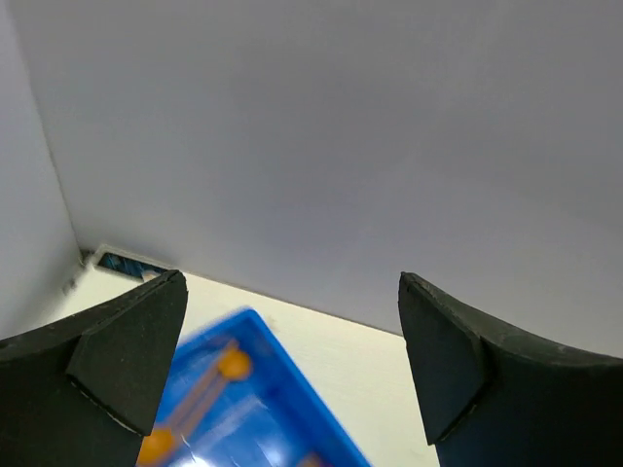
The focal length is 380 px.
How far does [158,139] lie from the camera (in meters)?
0.405

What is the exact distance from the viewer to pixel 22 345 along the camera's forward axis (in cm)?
7.6

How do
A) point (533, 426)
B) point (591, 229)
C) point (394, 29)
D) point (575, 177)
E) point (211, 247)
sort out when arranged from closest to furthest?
point (533, 426), point (394, 29), point (575, 177), point (591, 229), point (211, 247)

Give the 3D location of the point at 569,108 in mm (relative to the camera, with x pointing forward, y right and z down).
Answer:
(318, 224, -108)

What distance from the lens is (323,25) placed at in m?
0.302

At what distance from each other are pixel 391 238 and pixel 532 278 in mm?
188

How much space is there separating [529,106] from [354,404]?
41.1 centimetres

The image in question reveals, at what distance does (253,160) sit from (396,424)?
1.303ft

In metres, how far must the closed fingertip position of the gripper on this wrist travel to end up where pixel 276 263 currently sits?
0.380

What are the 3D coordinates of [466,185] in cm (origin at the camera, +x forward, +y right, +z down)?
(38.9, 16.6, -5.3)

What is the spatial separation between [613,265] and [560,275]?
54mm

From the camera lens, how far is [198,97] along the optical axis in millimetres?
363

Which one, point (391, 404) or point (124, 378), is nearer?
point (124, 378)

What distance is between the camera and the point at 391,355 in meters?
0.579

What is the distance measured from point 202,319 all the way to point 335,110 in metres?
0.341

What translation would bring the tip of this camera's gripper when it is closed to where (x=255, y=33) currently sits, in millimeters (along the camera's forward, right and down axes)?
(164, -35, -185)

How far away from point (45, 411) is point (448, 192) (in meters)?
0.392

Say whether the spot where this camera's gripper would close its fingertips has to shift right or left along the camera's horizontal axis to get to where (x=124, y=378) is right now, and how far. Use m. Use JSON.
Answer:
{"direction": "left", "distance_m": 0.042}

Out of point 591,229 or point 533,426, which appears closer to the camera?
point 533,426

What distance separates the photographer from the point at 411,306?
0.426 ft

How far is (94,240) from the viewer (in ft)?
1.818

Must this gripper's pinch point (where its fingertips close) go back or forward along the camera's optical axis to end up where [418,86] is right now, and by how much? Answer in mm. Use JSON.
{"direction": "forward", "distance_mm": 175}

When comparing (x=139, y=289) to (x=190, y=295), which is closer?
(x=139, y=289)

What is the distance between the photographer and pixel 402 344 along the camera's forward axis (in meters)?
0.597

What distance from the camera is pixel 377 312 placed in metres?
0.576

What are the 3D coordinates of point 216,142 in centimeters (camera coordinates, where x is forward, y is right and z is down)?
(39.7, -9.1, -9.9)

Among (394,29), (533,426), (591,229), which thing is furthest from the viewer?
(591,229)
